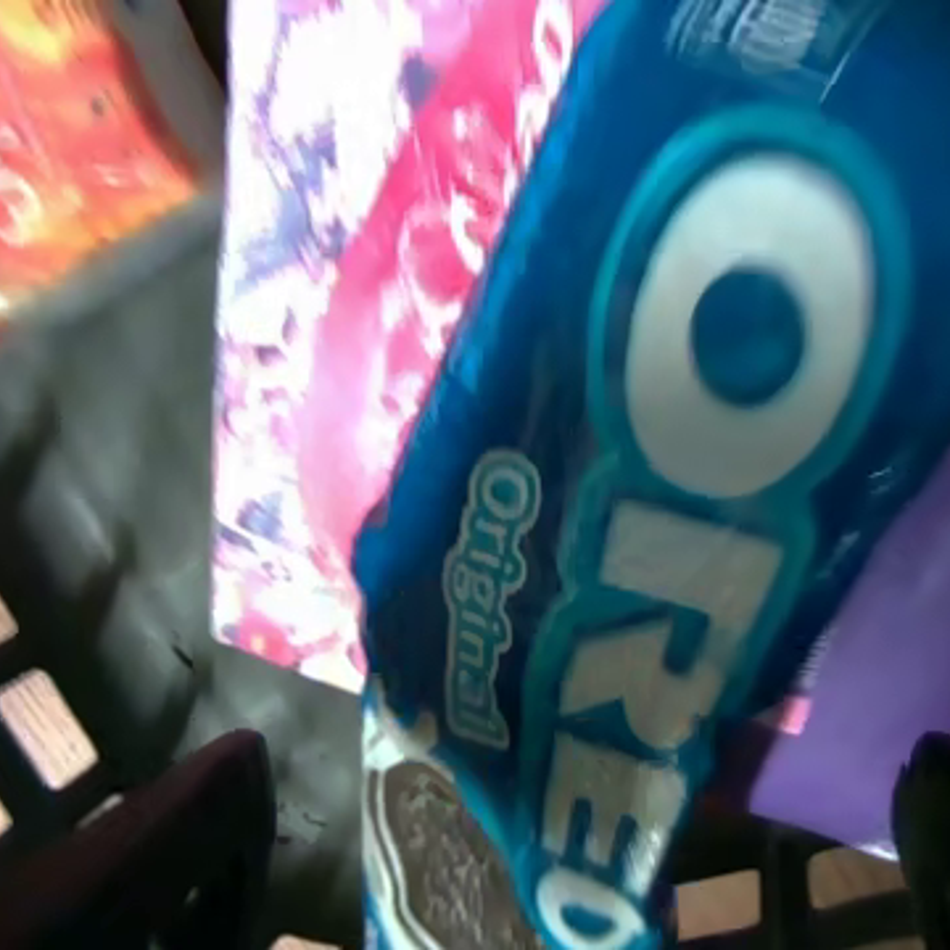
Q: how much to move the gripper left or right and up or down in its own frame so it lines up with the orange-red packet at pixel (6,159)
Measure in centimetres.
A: Shift 9.8 cm to the left and 5.7 cm up.
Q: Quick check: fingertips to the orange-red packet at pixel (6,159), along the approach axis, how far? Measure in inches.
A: About 3.3 in, forward only.
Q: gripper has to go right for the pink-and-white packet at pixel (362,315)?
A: no
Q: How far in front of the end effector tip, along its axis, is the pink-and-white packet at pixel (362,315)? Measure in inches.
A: 1.5 in more.
